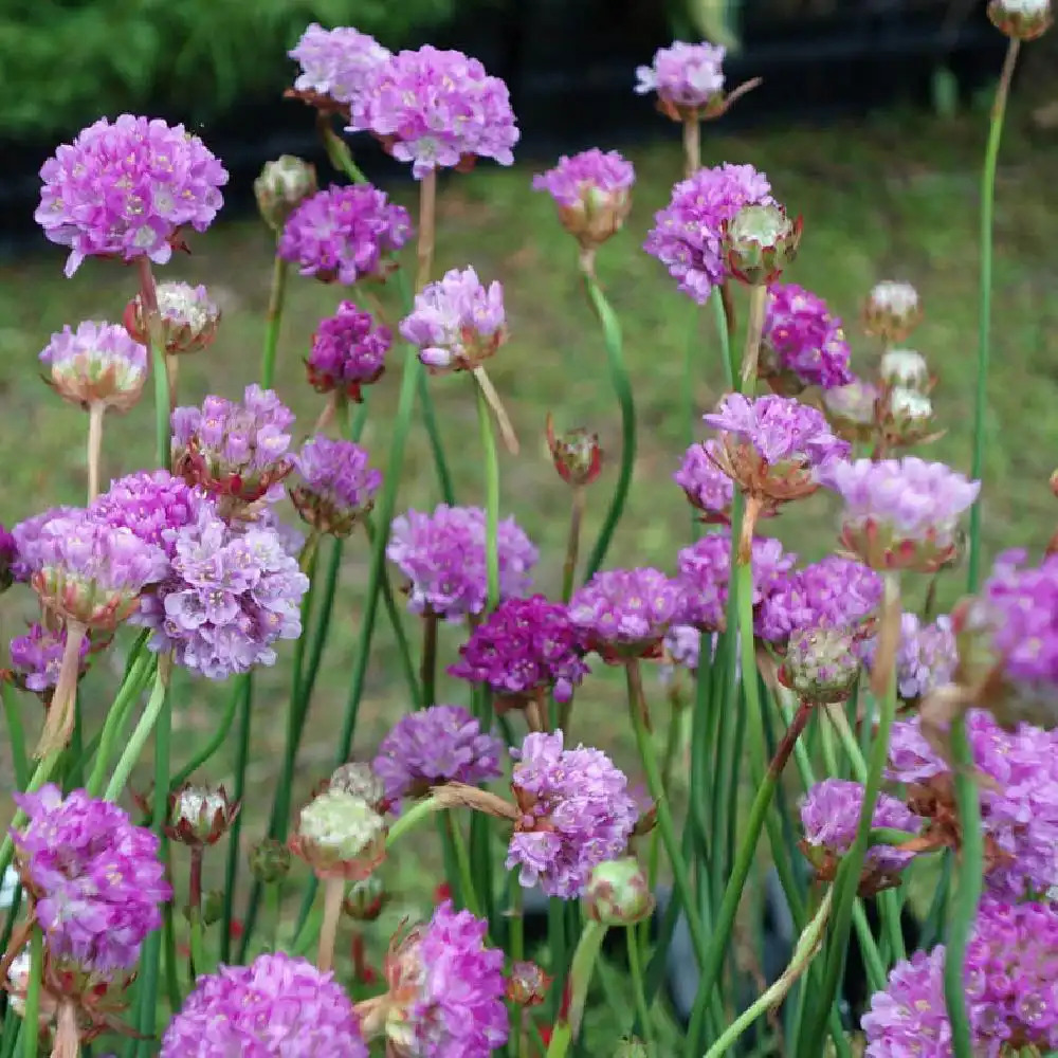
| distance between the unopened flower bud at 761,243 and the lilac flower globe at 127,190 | 8.3 centimeters. |
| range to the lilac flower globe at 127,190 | 30.1 centimeters. |
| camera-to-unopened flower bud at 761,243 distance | 29.9 centimeters. |
